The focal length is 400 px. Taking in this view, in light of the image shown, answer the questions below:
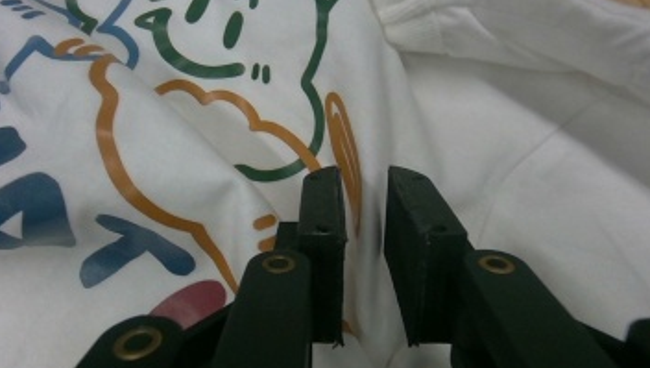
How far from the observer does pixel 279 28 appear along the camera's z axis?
138 mm

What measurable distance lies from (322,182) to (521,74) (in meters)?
0.097

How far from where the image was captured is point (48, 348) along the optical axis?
10.3 centimetres

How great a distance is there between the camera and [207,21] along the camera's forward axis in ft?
0.469

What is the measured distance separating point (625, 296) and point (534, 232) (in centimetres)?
2.6

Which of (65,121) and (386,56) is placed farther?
(386,56)

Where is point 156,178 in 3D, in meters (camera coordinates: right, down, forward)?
(-0.045, -0.002, 0.107)

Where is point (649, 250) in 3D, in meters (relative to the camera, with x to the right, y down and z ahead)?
(0.091, 0.019, 0.112)

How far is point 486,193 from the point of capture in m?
0.124

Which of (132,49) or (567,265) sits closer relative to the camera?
(567,265)

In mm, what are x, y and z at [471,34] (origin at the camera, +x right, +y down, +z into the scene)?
(55, -56, 147)

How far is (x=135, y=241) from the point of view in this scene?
11.3 centimetres

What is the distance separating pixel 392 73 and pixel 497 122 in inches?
1.55

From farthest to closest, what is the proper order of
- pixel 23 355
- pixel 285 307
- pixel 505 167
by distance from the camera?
pixel 505 167
pixel 23 355
pixel 285 307

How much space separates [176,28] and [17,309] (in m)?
0.100

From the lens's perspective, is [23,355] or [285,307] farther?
[23,355]

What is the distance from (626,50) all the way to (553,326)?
13.0 centimetres

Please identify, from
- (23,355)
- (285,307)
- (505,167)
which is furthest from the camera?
(505,167)

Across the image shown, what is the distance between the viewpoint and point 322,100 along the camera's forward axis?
0.124 metres

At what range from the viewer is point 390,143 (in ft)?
0.398

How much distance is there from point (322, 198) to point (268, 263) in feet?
0.071

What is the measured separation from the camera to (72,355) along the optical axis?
10.1 cm

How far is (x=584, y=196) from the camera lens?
0.401ft
